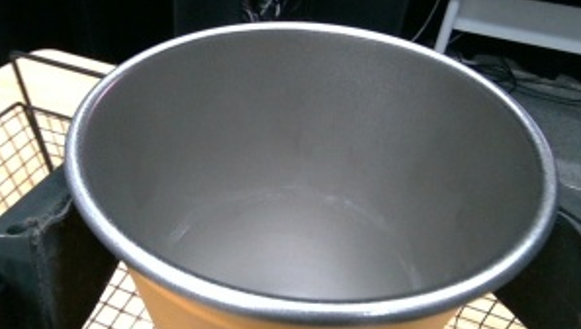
- Please report the distance between the lens and pixel [562, 36]. Report lengths in feet.
- 4.7 ft
- How far do you reckon pixel [89, 79] is from pixel [18, 22] in feet?
- 3.6 ft
- Which is the more faraway one, pixel [34, 16] or pixel [89, 79]?
- pixel [34, 16]
- I'd like to know which is nearer the camera: pixel [18, 22] or pixel [259, 0].
- pixel [18, 22]
- In this picture, how far from the camera is pixel [550, 91] in feet?
- 5.7 ft
- how far is it pixel [560, 159] to pixel [259, 0]
Report lengths in feet.
- 4.0 ft
